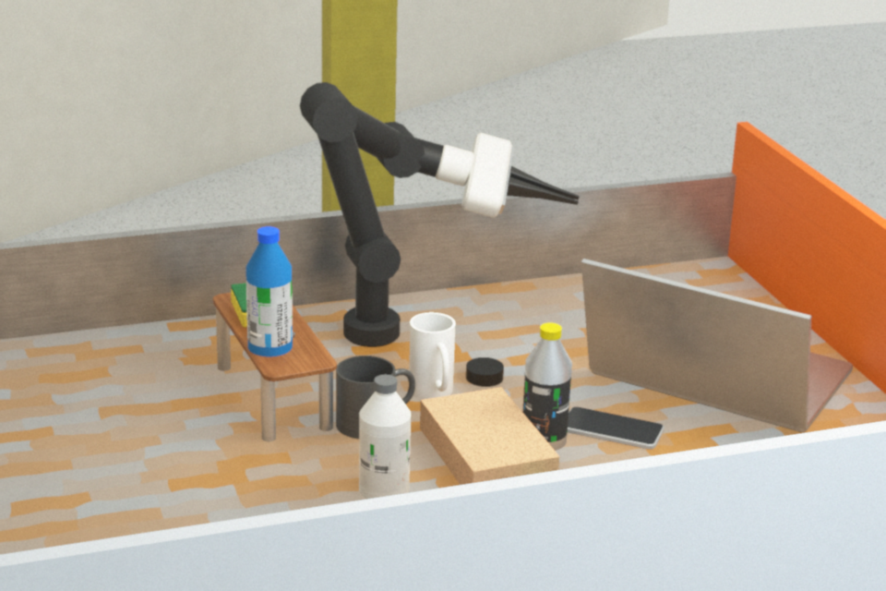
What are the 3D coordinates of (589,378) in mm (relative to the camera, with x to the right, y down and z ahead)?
(225, 127, 2594)

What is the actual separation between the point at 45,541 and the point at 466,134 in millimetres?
4153

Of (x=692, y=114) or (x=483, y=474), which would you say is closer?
(x=483, y=474)

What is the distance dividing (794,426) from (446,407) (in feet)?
1.68

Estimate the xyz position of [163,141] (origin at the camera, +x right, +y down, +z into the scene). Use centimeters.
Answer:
(-91.7, -50.5, 553.0)

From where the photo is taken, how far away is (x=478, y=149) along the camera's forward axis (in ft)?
8.88

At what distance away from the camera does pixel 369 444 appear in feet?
7.30

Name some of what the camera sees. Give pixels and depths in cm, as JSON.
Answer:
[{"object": "box", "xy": [484, 437], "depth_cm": 232.7}, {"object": "laptop", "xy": [706, 347], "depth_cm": 245.0}]

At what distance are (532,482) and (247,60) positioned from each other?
4.11 metres

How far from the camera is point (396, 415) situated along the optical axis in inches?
87.16

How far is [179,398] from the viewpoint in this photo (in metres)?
2.50

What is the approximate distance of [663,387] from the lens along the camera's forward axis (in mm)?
2548

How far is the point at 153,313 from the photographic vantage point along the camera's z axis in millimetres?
2716

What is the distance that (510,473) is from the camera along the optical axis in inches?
89.33

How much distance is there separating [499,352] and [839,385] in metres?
0.53

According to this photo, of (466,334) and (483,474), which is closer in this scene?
(483,474)

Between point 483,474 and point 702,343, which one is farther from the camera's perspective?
point 702,343

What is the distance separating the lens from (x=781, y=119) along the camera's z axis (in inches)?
252.42
